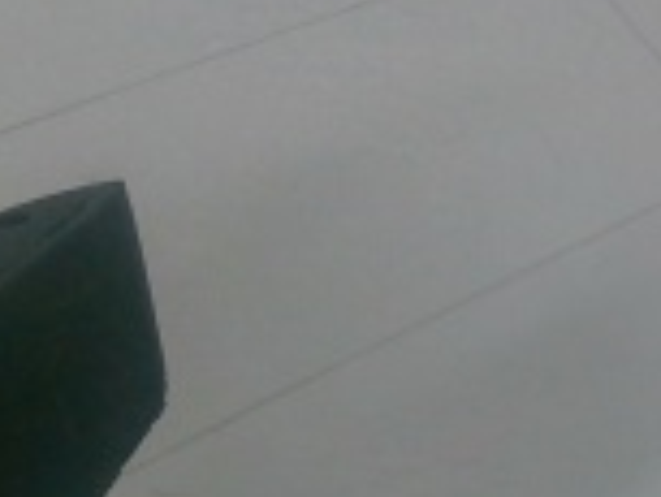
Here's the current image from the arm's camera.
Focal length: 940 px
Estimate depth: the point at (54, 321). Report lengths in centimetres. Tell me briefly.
Around 7.8 cm.
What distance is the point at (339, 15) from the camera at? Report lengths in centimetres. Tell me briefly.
Maybe 26.5 cm.
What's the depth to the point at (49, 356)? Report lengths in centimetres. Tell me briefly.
Close to 7.7 cm.
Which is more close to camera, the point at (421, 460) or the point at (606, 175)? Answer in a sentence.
The point at (421, 460) is closer.
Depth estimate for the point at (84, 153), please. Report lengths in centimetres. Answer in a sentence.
It's about 24.6 cm away.
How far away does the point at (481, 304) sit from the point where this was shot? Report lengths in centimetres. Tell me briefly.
21.7 cm.
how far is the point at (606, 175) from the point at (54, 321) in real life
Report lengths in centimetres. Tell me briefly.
About 18.1 cm.
